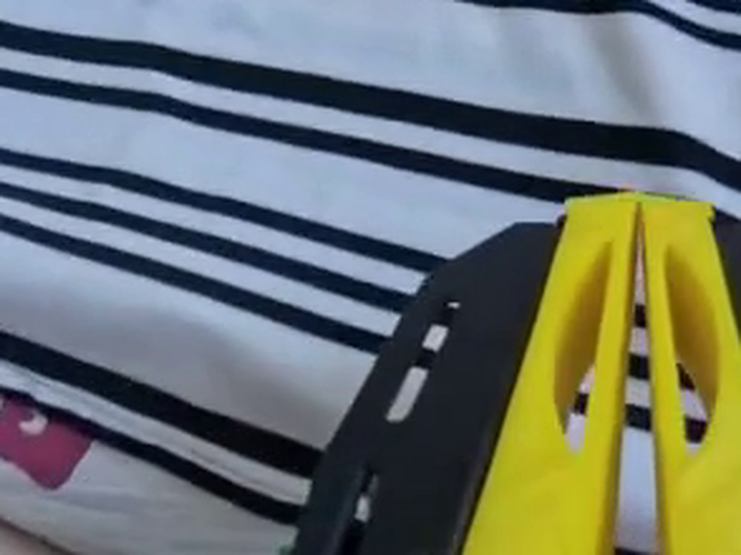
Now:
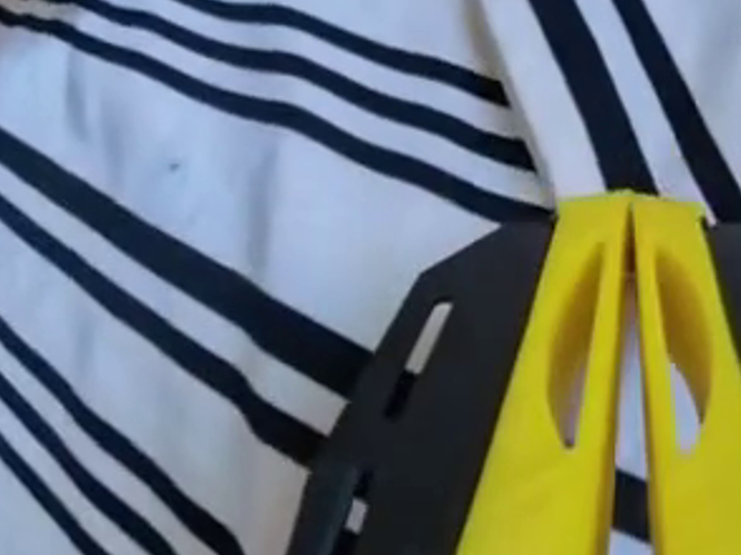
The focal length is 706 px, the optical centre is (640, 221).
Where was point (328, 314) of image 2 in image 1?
out of view
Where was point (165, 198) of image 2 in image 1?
out of view
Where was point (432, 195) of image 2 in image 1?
out of view
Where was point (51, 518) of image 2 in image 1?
out of view
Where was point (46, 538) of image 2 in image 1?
out of view
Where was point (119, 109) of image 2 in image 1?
out of view
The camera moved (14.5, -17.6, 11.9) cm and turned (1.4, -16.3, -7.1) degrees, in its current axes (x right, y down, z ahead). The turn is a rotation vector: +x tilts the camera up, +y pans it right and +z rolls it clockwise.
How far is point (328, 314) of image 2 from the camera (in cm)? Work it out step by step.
Same point in image 1: out of view, so can't triangulate
Estimated depth ≈ 15.5 cm
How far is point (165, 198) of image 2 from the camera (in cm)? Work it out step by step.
Same point in image 1: out of view, so can't triangulate
Estimated depth ≈ 17.8 cm
